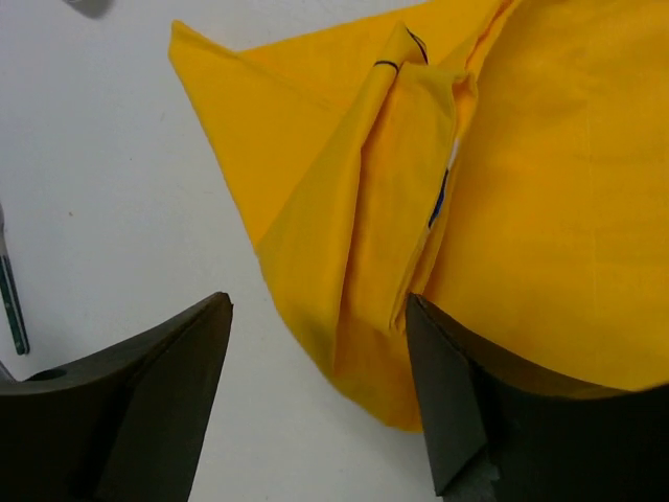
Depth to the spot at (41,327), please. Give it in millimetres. 440 millimetres
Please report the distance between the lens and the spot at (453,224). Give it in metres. 0.256 metres
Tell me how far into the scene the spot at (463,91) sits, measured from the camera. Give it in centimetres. 16.6 centimetres
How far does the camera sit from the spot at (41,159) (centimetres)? 44.1 centimetres
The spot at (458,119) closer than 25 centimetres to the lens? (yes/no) Yes
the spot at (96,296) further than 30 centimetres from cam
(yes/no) Yes
